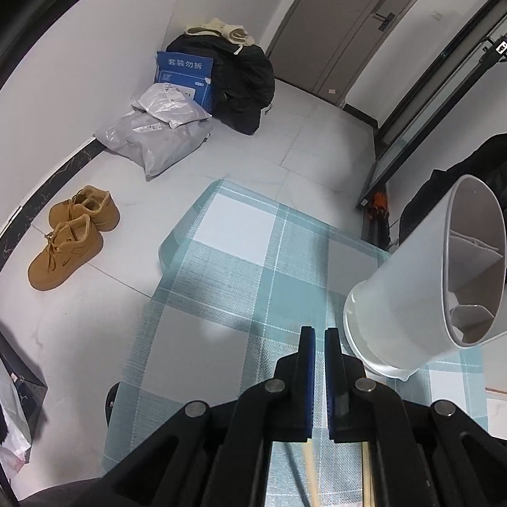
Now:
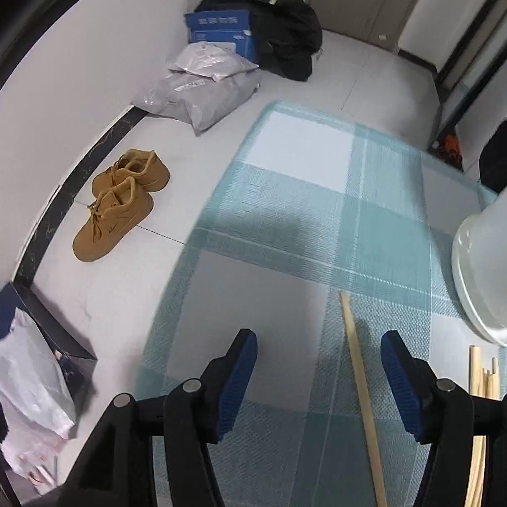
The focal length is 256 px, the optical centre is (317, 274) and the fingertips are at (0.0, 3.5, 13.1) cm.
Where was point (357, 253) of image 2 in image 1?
[270, 311]
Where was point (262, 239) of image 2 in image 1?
[202, 298]
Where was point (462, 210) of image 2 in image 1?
[360, 275]
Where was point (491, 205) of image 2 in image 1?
[373, 275]
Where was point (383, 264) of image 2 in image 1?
[289, 319]
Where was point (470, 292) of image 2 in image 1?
[355, 339]
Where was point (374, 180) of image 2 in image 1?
[288, 255]
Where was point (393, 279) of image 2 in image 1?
[296, 330]
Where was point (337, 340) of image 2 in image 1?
[254, 372]
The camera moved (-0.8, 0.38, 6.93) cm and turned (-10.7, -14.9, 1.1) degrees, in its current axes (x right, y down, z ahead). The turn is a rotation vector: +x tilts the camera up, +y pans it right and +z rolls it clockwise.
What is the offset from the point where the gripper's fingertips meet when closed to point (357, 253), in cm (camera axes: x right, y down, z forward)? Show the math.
In image 1: (270, 311)
Lens distortion: too large to triangulate
Depth by eye ≈ 15.7 cm
Right of the camera = (x − centre x) × depth ÷ focal length = (357 − 317) × 15.7 ÷ 256 = 2.5 cm
Down from the camera = (y − centre y) × depth ÷ focal length = (253 − 274) × 15.7 ÷ 256 = -1.3 cm
From the fingertips = (right, down, depth) − fingertips = (2.5, -1.3, 15.7) − (0.0, 3.5, 13.1) = (2.5, -4.8, 2.6) cm
Would the fingertips close on that exact spot? no
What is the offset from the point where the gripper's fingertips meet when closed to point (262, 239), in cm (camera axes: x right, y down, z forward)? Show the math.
In image 1: (202, 298)
Lens distortion: too large to triangulate
Depth by eye ≈ 14.3 cm
Right of the camera = (x − centre x) × depth ÷ focal length = (262 − 317) × 14.3 ÷ 256 = -3.1 cm
Down from the camera = (y − centre y) × depth ÷ focal length = (239 − 274) × 14.3 ÷ 256 = -2.0 cm
From the fingertips = (right, down, depth) − fingertips = (-3.1, -2.0, 14.3) − (0.0, 3.5, 13.1) = (-3.1, -5.5, 1.2) cm
Would the fingertips close on that exact spot? no
